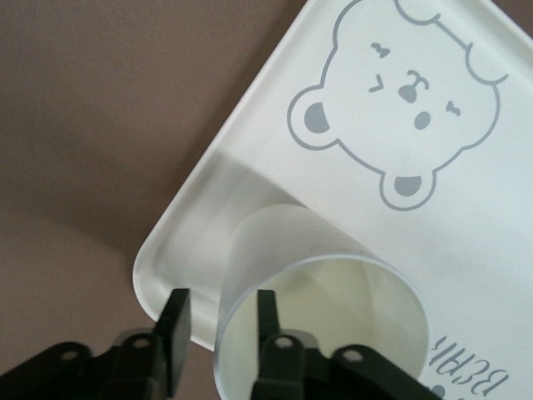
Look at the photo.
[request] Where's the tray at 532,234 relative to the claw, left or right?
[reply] right
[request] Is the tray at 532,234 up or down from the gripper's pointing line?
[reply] up
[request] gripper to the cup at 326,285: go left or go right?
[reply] right
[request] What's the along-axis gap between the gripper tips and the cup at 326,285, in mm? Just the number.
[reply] 46
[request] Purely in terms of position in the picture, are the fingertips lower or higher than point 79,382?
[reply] higher
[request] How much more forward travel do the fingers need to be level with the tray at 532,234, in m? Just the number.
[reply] 0.067
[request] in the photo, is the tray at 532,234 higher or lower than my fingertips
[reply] higher
